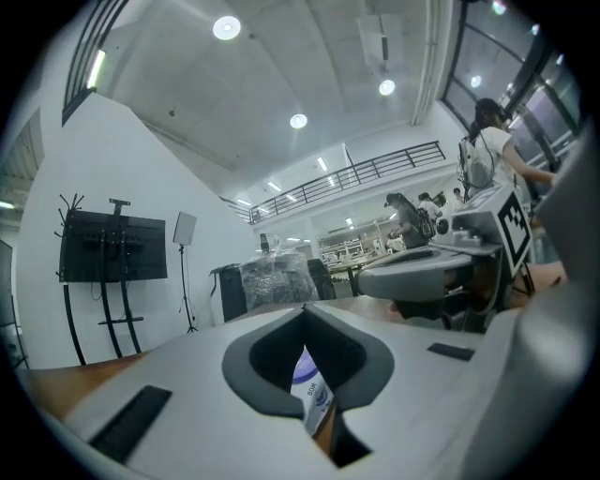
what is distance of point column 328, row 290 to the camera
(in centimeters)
About 201 centimeters.
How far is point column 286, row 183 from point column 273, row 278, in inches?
About 255 inches.
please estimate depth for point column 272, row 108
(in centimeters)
About 342 centimeters.
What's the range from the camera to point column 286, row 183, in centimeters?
About 681 centimeters.
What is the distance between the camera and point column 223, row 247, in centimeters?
About 244 centimeters.
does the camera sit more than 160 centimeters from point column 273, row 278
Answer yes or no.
No.
